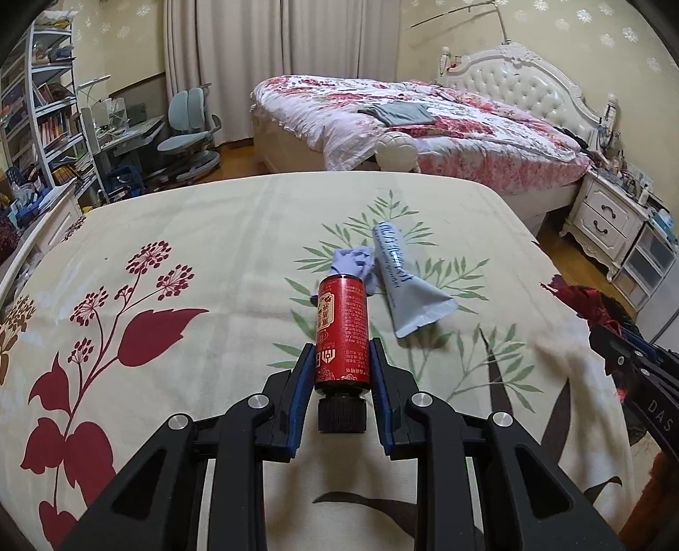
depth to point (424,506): 42 mm
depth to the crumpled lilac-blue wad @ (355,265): 190 mm
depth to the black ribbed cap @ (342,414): 93 mm
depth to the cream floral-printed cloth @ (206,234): 255 mm
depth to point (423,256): 230 mm
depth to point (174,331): 168 mm
